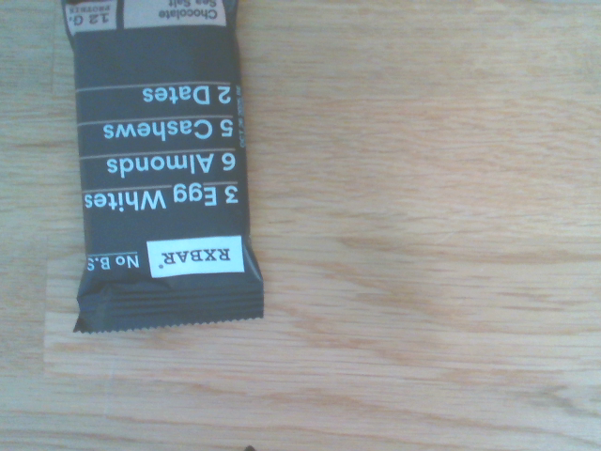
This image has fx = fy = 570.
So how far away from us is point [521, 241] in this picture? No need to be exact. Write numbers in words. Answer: Twenty centimetres
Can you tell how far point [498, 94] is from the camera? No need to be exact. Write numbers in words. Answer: Twenty centimetres
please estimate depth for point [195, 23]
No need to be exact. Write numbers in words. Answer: Nineteen centimetres
